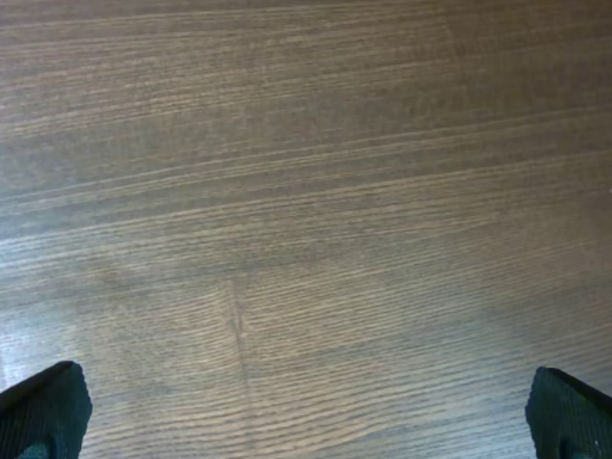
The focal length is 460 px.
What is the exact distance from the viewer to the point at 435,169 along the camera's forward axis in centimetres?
28.2

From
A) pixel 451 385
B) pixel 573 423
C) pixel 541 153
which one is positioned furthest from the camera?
pixel 541 153

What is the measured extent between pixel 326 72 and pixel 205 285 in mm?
150

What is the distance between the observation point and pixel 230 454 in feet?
0.812

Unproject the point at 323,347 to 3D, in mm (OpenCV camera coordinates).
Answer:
(10, 67, 260)

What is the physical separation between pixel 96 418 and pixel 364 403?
0.146m

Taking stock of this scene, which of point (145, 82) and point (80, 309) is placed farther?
point (145, 82)

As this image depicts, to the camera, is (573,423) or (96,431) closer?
(573,423)

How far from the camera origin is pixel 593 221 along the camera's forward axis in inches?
11.27

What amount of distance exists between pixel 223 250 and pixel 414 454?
0.515ft

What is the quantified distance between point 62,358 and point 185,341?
6.6cm

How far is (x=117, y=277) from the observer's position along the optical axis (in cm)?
25.5

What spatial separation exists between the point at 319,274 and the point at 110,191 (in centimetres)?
13.0

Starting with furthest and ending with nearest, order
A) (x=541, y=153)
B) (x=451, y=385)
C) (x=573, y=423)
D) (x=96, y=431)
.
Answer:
(x=541, y=153) → (x=451, y=385) → (x=96, y=431) → (x=573, y=423)

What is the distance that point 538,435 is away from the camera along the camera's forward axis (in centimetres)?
9.2

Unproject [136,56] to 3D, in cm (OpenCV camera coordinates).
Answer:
(-10.3, -10.5, 27.5)

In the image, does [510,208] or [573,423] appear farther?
[510,208]

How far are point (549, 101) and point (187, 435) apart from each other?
0.302 meters

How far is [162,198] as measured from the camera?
0.866 feet

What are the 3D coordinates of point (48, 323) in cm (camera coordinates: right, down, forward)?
(-14.1, 5.1, 24.9)

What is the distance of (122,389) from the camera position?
0.812 ft

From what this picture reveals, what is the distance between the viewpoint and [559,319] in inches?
10.82

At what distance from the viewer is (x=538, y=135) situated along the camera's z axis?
291 mm
